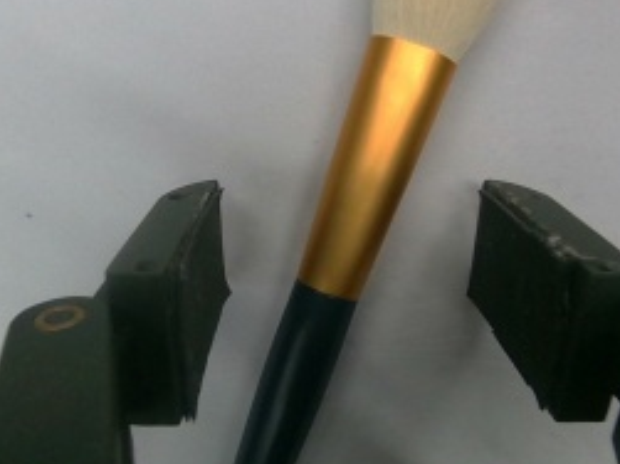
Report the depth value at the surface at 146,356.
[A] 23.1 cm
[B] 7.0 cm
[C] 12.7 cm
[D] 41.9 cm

[B]

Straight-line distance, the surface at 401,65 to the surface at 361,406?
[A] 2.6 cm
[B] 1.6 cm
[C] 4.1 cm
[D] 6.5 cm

[D]

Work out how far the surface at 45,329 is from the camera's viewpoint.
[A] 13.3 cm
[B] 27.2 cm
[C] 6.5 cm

[C]

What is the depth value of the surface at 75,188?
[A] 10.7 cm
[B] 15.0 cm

[A]

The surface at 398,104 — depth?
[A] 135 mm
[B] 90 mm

[B]

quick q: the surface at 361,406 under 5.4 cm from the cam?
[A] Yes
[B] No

[B]

